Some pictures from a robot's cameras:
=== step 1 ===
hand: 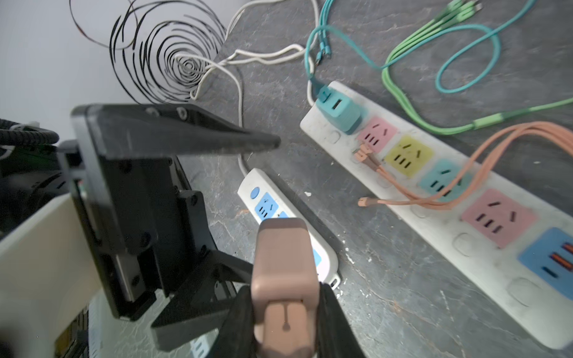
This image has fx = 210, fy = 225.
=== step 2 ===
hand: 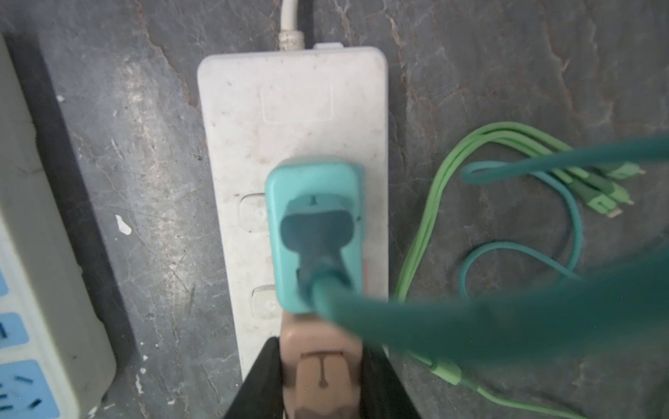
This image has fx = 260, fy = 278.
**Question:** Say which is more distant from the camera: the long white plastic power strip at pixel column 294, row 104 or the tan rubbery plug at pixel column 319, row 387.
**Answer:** The long white plastic power strip

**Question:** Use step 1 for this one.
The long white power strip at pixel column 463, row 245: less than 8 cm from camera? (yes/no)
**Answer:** No

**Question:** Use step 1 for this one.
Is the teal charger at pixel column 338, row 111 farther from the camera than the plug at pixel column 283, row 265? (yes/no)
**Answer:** Yes

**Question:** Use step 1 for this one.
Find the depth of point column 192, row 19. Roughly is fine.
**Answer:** Around 55 cm

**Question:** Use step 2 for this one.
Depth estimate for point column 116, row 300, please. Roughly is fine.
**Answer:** Around 14 cm

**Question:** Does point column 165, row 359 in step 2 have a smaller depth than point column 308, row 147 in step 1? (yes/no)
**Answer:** Yes

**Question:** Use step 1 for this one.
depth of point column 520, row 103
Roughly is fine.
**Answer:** Around 21 cm

